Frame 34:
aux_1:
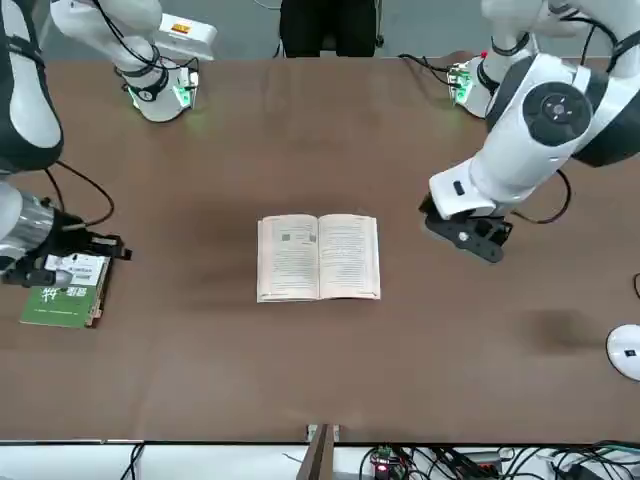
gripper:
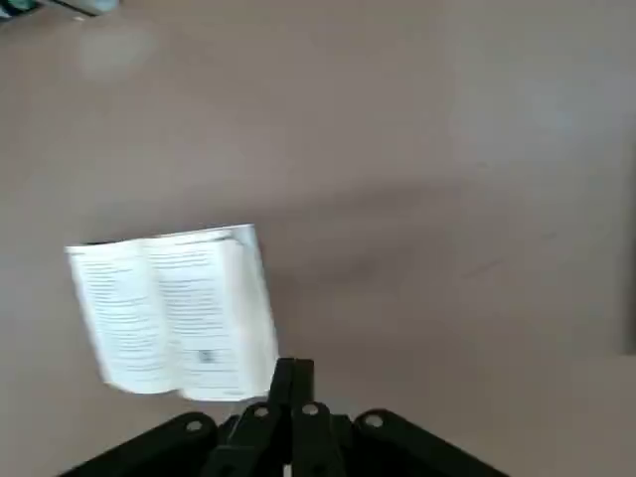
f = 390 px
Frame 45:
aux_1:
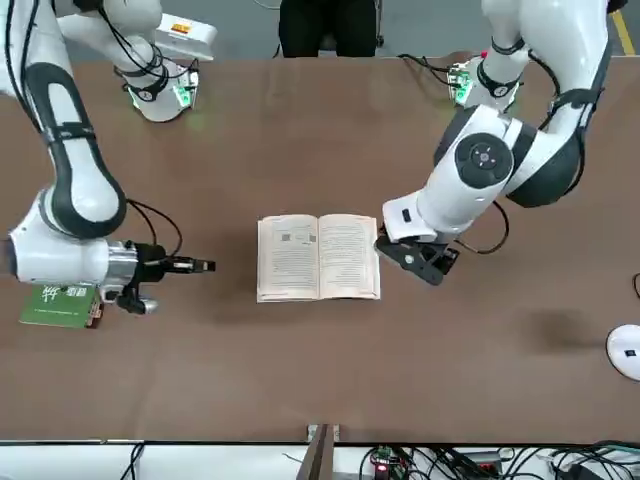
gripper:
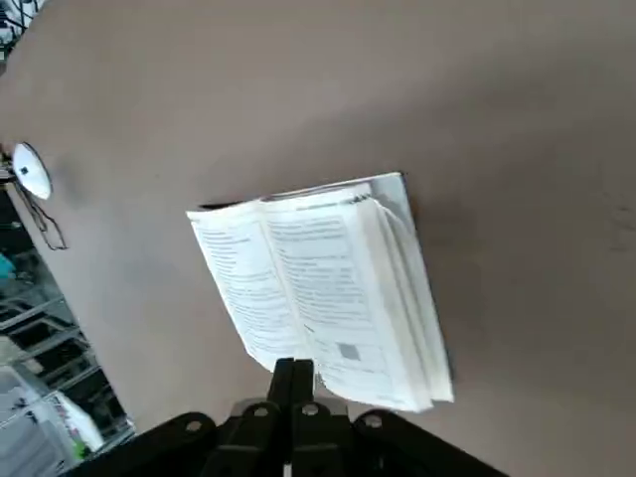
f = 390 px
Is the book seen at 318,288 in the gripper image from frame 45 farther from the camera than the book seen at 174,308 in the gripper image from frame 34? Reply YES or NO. NO
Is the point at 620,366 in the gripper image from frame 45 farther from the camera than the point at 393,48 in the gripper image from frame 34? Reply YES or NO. NO
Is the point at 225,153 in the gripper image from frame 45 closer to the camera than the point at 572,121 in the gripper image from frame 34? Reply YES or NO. NO
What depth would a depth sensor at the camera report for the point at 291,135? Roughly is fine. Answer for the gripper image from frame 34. 46 cm
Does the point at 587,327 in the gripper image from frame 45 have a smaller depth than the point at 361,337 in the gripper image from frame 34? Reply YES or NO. YES
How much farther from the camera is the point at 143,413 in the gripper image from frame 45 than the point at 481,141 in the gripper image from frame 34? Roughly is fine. 89 cm
